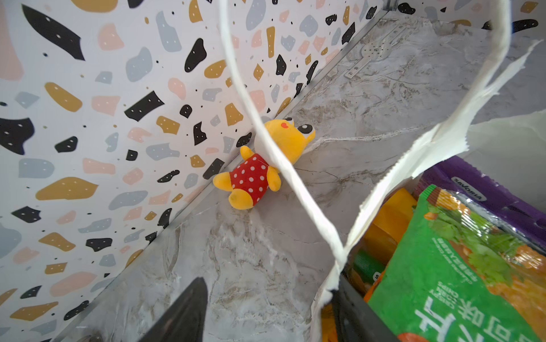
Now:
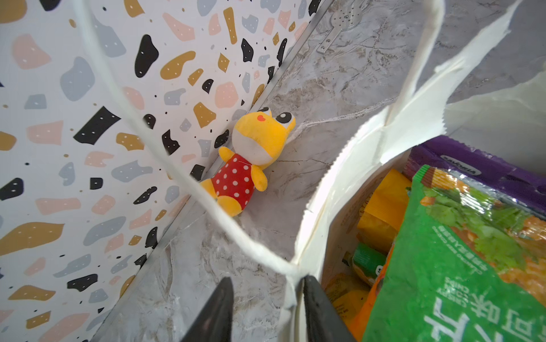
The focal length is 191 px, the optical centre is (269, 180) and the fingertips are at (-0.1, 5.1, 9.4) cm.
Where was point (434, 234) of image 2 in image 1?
[432, 244]
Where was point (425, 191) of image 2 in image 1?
[429, 207]
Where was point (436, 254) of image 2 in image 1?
[432, 261]
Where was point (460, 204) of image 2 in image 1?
[460, 224]
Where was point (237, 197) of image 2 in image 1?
[251, 192]
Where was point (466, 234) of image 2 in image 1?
[462, 249]
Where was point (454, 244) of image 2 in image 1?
[450, 255]
